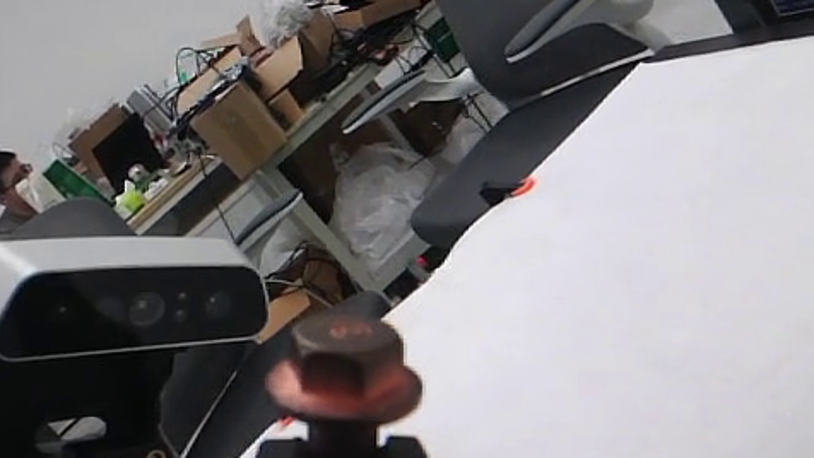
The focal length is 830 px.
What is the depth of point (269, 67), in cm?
258.5
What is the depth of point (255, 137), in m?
2.413
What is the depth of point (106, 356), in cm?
21.3
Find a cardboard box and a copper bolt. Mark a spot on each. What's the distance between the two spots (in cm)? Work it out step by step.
Cardboard box: pixel (240, 130), depth ≈ 240.4 cm
Copper bolt: pixel (348, 381), depth ≈ 9.6 cm
Offset in the image plane ≈ 53.3 cm
Depth offset = 240.4 - 9.6 = 230.8 cm
Total distance = √(offset in the image plane² + depth offset²) = √(53.3² + 230.8²) = 236.9 cm
